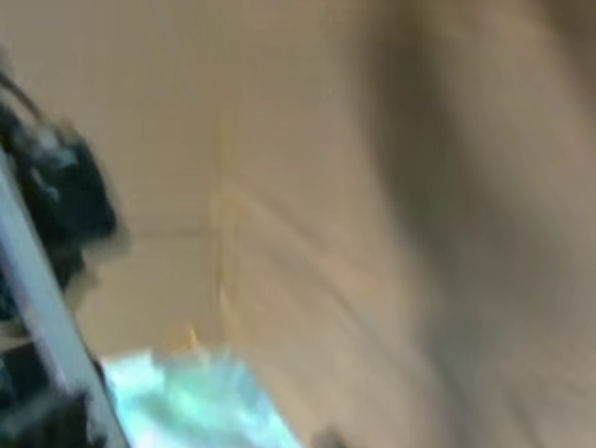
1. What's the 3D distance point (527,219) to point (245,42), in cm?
Best guess: 47.4 cm.
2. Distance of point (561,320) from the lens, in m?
Depth: 0.308 m.
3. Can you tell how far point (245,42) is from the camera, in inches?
Roughly 27.8 in from the viewpoint.
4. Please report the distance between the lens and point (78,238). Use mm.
Approximately 286 mm.
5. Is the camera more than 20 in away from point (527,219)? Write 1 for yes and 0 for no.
0
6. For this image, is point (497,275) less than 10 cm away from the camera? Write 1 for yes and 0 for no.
0
